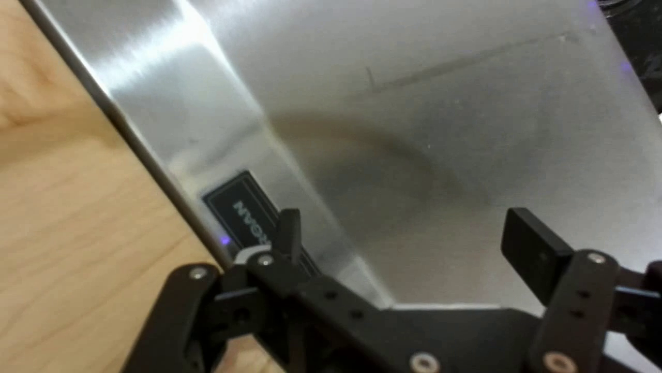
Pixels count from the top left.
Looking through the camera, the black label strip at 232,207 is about 16.2 cm away.
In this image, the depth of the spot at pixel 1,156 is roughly 11.3 cm.
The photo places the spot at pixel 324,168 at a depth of 19.6 cm.
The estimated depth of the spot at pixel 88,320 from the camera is 11.2 cm.
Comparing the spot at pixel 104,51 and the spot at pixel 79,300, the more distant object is the spot at pixel 104,51.
